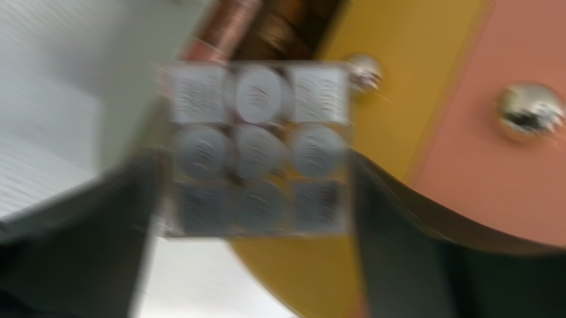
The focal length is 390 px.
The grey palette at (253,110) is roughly 66 mm across.
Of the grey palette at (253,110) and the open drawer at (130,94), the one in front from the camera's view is the grey palette.
